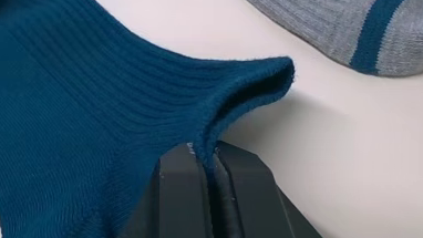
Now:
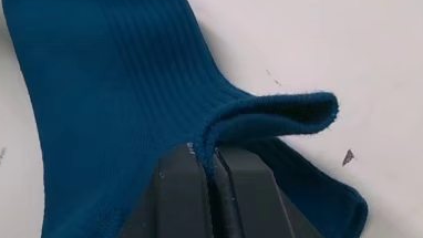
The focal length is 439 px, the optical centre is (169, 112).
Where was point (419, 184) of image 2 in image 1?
out of view
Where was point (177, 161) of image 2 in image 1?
on the gripper
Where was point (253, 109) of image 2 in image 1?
on the gripper
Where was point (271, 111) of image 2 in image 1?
on the gripper
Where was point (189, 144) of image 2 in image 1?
on the gripper
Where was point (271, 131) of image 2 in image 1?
on the gripper
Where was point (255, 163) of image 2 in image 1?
on the gripper
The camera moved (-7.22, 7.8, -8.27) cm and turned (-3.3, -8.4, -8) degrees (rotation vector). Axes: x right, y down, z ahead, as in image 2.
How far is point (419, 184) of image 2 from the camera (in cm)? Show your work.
Same point in image 1: out of view, so can't triangulate
Estimated depth ~ 15.8 cm
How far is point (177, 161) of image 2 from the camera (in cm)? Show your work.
Same point in image 1: it moves with the camera, so can't triangulate
Estimated depth ~ 7.9 cm
